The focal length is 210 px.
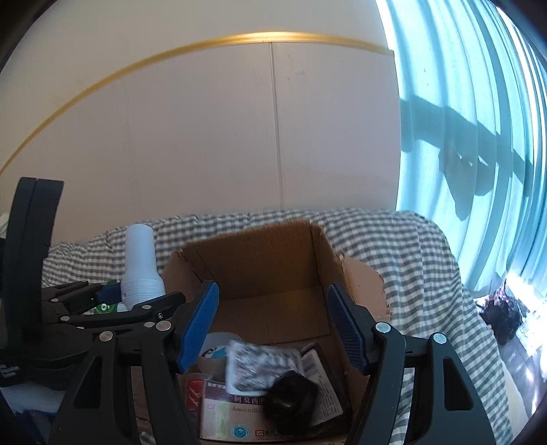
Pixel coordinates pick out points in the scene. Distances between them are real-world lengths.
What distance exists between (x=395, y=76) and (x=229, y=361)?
0.688 meters

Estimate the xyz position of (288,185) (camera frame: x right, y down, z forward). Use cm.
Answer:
(3.6, -10.2, 49.3)

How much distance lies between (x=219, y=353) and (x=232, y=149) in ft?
1.333

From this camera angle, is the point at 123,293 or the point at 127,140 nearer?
the point at 123,293

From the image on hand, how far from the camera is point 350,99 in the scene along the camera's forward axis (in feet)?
1.341

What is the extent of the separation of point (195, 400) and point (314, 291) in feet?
0.858

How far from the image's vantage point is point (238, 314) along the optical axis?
0.351 m

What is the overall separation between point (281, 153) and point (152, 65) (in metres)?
0.408

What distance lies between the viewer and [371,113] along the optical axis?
42.2 centimetres

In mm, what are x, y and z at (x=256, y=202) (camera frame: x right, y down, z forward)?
(-39, -64, 505)

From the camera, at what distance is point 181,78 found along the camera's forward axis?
366mm

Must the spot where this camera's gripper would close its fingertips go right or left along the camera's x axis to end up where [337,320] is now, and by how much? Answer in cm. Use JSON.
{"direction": "right", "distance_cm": 3.2}

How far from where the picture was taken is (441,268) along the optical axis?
13.16 inches

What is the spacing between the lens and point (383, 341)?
64mm

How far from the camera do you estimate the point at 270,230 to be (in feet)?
0.980

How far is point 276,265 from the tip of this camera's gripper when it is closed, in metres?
0.206

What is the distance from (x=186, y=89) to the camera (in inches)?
14.94

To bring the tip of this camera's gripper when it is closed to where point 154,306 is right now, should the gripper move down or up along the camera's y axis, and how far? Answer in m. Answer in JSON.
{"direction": "down", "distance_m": 0.019}

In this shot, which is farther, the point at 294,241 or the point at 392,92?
the point at 392,92

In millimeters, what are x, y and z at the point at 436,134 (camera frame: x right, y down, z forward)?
(552, -319, 497)

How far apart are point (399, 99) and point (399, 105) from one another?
0.018m

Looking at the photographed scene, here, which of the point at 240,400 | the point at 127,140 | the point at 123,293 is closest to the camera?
the point at 123,293

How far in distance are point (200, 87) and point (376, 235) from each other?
0.490 meters

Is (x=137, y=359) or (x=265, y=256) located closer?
(x=137, y=359)

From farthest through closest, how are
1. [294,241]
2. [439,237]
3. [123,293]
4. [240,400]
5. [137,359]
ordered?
[439,237], [294,241], [240,400], [123,293], [137,359]

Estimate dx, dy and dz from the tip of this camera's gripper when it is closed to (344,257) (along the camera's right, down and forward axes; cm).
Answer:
(7.2, -0.7, 7.9)

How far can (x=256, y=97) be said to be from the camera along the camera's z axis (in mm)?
403
